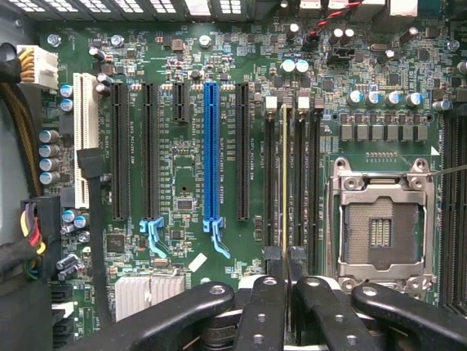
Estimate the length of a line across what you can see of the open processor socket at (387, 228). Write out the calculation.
Physical size ≈ 6.8 cm
Endpoints: (339, 228), (433, 228)
Size in pixels = 433 - 339 = 94 px
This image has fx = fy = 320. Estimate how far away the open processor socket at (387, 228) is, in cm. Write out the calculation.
Distance = focal length · physical size / size in pixels = 320 · 6.8 / 94 = 23.1 cm
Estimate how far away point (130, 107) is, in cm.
21.8
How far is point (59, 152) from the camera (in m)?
0.217
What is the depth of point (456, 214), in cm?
22.7
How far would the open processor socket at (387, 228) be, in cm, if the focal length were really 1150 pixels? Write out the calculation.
Distance = focal length · physical size / size in pixels = 1150 · 6.8 / 94 = 83.2 cm
